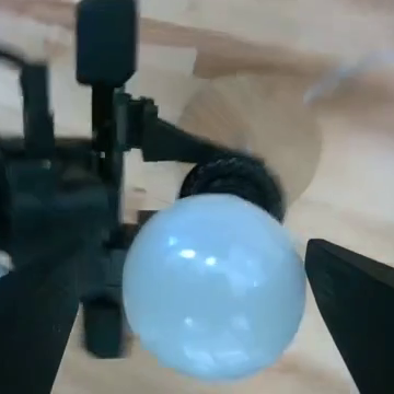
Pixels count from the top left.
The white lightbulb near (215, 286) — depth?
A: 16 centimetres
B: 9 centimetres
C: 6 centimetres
B
